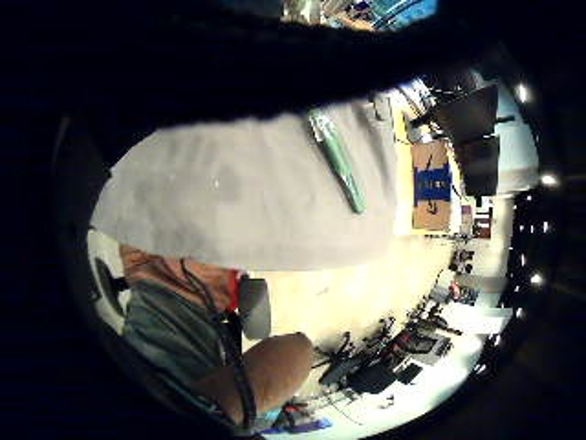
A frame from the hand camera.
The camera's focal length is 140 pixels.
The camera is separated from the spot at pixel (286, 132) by 23.5 cm.
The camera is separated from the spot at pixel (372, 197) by 33.1 cm.
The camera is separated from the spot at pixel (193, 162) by 17.3 cm.
